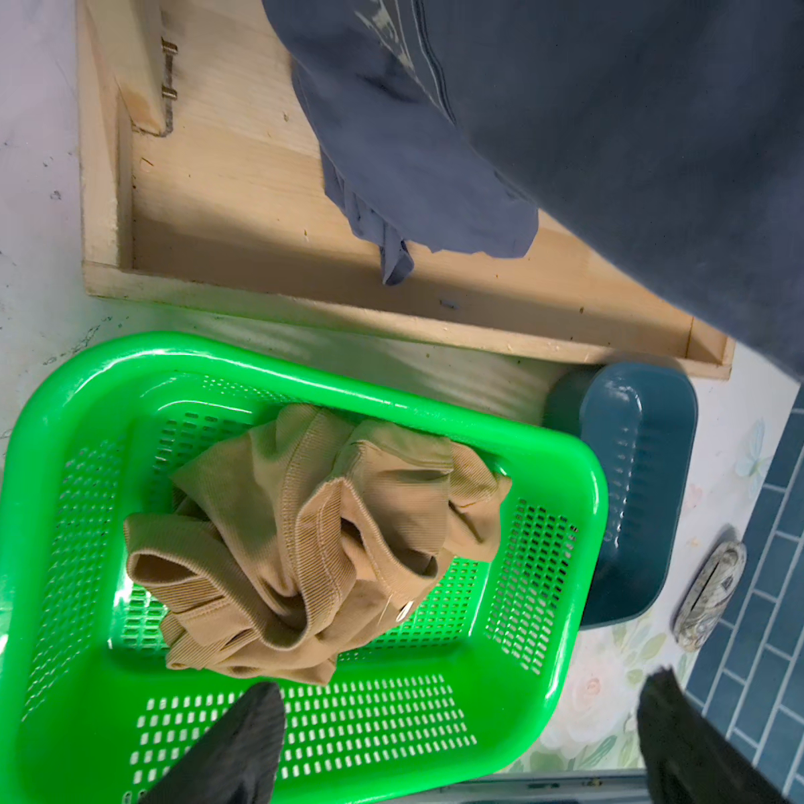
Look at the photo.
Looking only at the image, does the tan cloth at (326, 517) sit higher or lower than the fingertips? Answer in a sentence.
The tan cloth at (326, 517) is higher in the image.
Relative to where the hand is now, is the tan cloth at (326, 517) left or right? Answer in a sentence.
Measured against the claw, the tan cloth at (326, 517) lies left.
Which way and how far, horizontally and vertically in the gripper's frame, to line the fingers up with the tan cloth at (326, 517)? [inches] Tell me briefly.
It's 3.1 in to the left and 3.1 in down.
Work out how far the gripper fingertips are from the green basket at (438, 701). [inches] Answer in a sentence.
Measured from the fingertips, the green basket at (438, 701) is 13.9 in away.
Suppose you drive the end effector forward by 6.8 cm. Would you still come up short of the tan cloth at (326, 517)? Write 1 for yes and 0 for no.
1
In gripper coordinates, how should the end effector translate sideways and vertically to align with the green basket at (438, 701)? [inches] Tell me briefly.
Move 0.6 in to the left and 11.6 in down.
